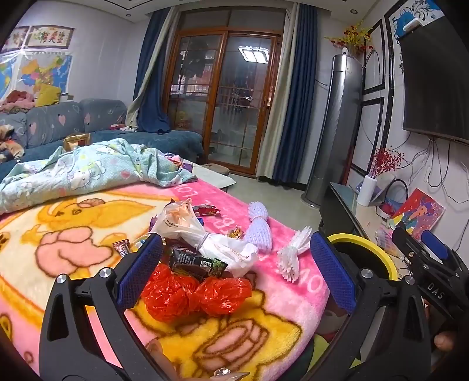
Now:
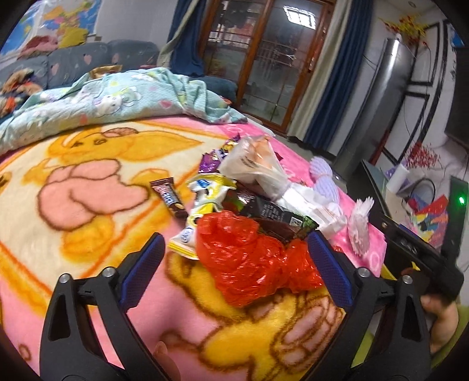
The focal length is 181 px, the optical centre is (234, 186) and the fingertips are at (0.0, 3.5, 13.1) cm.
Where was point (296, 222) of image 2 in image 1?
[206, 264]
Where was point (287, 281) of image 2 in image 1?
[198, 307]
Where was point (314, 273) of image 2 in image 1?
[226, 300]
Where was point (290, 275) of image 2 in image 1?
[199, 302]
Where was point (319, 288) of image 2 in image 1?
[237, 312]
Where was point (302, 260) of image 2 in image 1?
[211, 291]
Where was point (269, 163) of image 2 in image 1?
[189, 221]
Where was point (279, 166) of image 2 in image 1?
[197, 222]
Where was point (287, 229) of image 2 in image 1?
[201, 269]
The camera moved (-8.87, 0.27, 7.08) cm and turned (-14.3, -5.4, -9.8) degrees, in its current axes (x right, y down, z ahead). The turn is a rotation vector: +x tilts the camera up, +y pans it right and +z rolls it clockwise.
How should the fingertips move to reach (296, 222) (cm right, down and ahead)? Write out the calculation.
Match in image 1: (206, 264)
Lens distortion: too large to triangulate
Depth ≈ 17.0 cm
Right of the camera ≈ 6.2 cm
Down from the camera ≈ 3.6 cm
Offset = (right, down, depth) − fingertips = (6.2, 3.6, 17.0) − (0.0, 3.5, 13.1) = (6.2, 0.1, 3.9) cm
Between the fingers? no
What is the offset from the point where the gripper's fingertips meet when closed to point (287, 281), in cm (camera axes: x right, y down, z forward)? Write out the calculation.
Match in image 1: (198, 307)
Lens distortion: too large to triangulate
Depth ≈ 13.6 cm
Right of the camera ≈ 4.6 cm
Down from the camera ≈ 8.2 cm
Offset = (right, down, depth) − fingertips = (4.6, 8.2, 13.6) − (0.0, 3.5, 13.1) = (4.6, 4.7, 0.5) cm
Between the fingers? no
